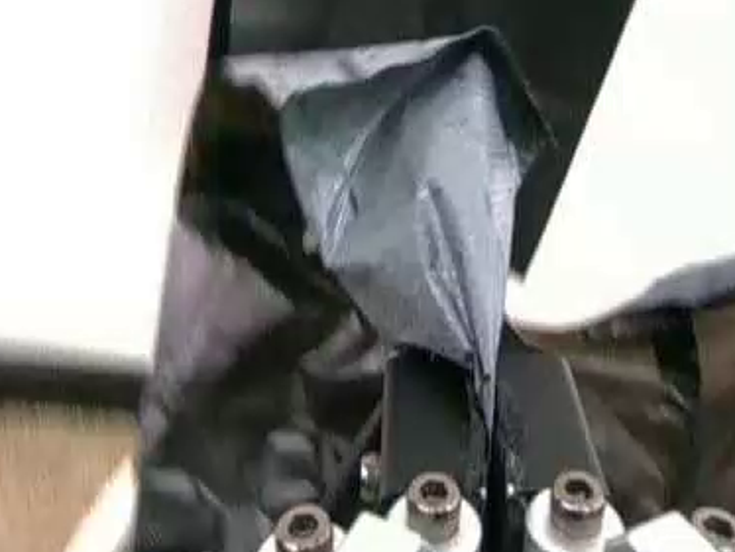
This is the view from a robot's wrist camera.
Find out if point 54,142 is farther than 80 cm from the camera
Nope.
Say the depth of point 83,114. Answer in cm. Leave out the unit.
47.0
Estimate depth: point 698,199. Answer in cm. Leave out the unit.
66.8
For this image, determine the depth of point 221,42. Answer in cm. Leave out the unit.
44.7
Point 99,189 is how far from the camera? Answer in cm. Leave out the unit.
49.6
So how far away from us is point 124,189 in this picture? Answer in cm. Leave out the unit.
50.1
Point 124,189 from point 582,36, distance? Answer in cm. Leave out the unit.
35.8
